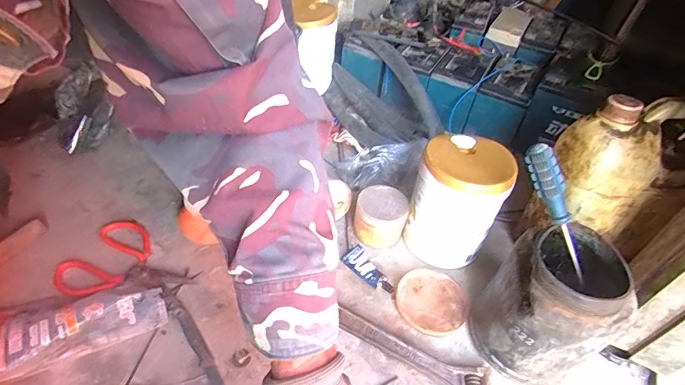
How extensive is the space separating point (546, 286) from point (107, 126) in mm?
818

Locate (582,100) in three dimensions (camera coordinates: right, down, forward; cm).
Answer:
(42.2, -16.2, 72.2)

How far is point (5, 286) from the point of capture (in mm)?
546

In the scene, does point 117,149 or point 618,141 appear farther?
point 117,149

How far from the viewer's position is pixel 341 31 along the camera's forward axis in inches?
37.29

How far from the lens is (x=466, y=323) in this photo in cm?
55.8

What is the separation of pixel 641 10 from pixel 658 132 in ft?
1.359

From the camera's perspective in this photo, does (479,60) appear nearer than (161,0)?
No

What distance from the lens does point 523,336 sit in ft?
1.489

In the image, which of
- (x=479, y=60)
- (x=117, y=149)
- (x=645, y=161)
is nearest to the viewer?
(x=645, y=161)

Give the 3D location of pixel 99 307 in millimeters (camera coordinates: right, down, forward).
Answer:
(-301, 142, 489)

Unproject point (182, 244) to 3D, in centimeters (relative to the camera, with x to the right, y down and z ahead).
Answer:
(-25.4, 8.3, 63.2)

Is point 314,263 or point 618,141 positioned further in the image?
point 618,141

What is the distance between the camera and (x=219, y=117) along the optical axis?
27.7cm

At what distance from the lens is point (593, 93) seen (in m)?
0.709

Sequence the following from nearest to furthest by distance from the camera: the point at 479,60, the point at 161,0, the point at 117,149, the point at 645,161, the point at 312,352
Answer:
the point at 161,0 → the point at 312,352 → the point at 645,161 → the point at 117,149 → the point at 479,60

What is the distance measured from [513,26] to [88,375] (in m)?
1.014

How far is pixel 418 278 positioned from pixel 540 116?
0.425m

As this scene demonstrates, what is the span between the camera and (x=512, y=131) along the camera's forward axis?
0.808 meters

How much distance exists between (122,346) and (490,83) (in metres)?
0.774

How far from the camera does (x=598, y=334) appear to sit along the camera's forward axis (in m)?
0.416

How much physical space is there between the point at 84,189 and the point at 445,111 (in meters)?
0.707

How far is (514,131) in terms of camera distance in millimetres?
807
